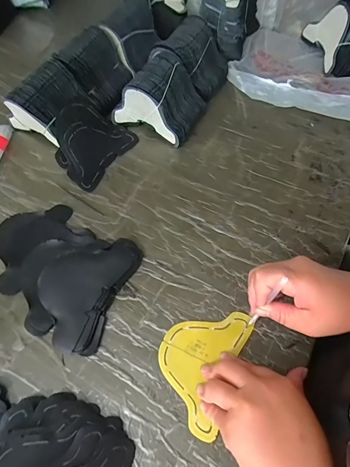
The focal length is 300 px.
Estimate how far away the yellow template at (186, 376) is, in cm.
34.1
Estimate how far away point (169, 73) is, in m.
0.481
